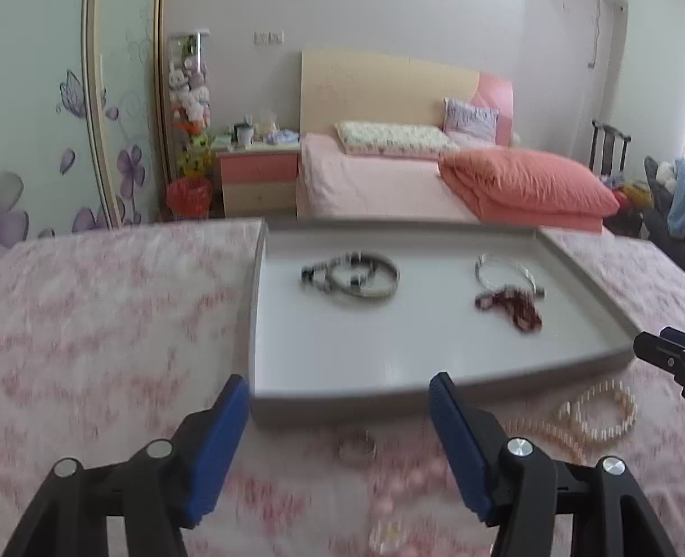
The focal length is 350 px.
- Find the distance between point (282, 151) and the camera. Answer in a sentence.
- It's roughly 179.6 cm from the lens.
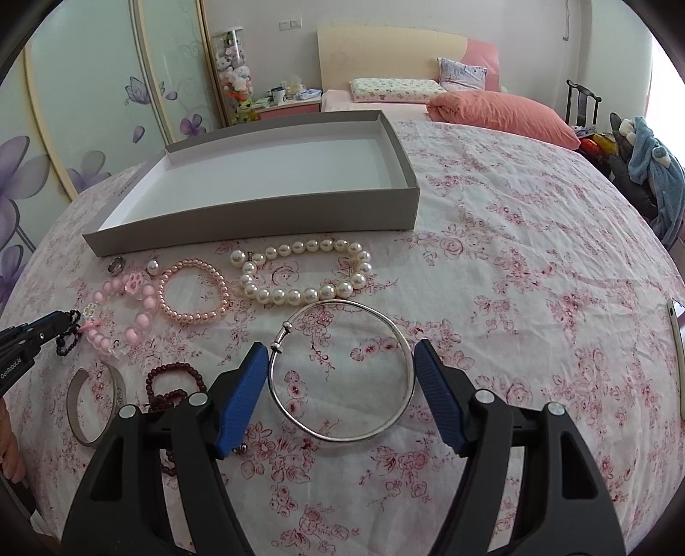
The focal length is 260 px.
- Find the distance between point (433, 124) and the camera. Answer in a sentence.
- It's roughly 34.2 cm from the lens.
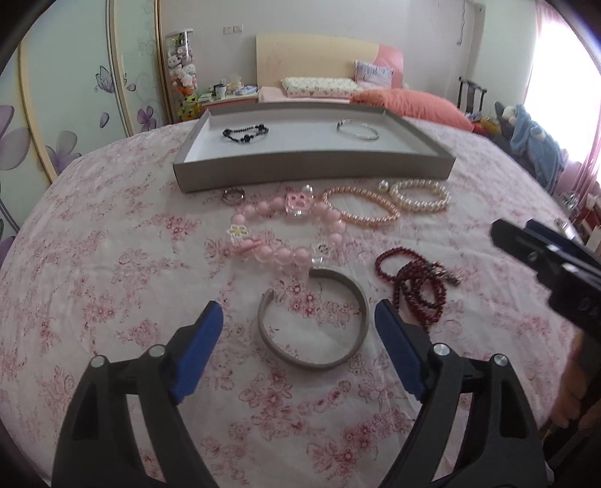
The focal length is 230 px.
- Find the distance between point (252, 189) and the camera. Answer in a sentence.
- It's roughly 21.9 cm from the lens.
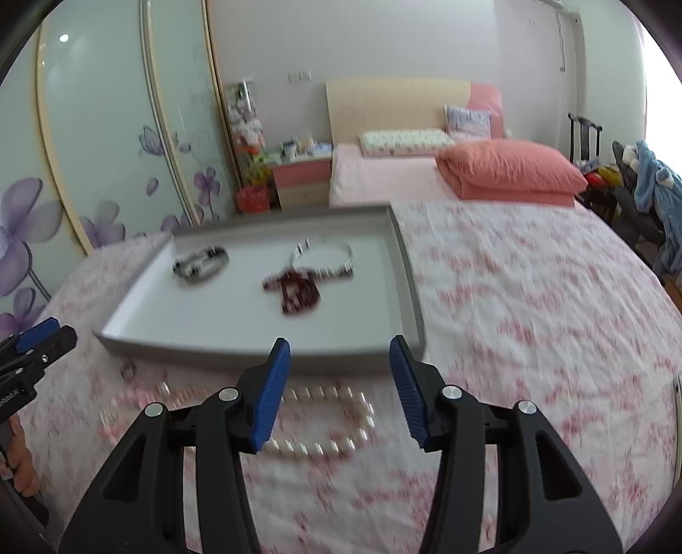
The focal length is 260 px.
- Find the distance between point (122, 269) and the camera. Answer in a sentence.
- It's roughly 34.6 cm from the lens.
